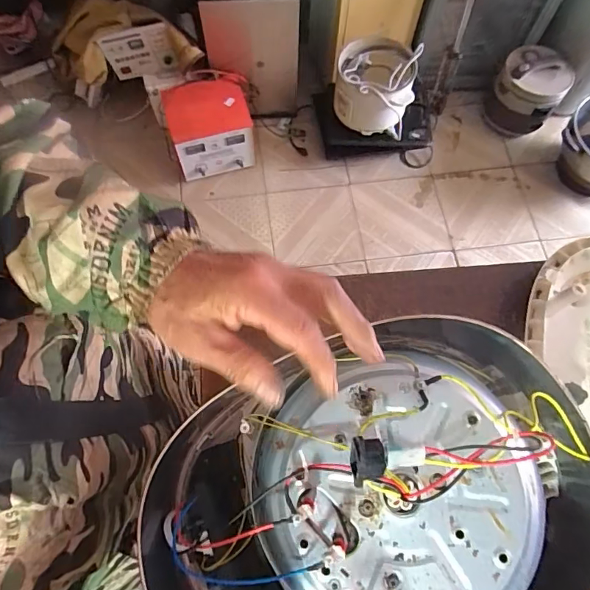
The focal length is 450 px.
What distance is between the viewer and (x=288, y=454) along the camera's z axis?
345 millimetres

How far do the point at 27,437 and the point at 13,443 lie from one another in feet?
0.035

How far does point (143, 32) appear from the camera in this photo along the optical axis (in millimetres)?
1226

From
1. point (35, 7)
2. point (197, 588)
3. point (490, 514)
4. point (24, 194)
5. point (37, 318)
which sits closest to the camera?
point (24, 194)

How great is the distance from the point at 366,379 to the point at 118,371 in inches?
10.45

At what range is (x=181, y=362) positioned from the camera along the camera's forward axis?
779mm

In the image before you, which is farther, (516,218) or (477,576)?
(516,218)

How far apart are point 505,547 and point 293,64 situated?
4.314 ft

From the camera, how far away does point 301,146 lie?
1.491 m

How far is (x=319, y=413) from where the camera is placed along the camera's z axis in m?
0.350

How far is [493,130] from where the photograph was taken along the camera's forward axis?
1.517 metres

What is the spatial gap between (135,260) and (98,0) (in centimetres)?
125.2

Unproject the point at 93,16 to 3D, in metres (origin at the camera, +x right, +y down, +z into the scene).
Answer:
(-0.550, -0.760, 1.202)

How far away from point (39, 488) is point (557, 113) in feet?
5.761

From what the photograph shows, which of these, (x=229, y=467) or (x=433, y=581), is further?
(x=229, y=467)

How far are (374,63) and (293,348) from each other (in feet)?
4.134

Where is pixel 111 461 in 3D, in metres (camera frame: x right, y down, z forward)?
(-0.163, 0.148, 0.390)

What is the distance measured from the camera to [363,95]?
4.056 feet

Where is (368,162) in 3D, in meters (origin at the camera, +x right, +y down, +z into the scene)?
(0.241, -0.439, 1.488)

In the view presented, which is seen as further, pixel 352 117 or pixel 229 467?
pixel 352 117

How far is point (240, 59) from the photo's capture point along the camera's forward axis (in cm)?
130.0

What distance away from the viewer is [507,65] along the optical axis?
139.1 cm

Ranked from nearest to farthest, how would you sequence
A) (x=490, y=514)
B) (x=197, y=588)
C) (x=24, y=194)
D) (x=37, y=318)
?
(x=24, y=194), (x=490, y=514), (x=37, y=318), (x=197, y=588)
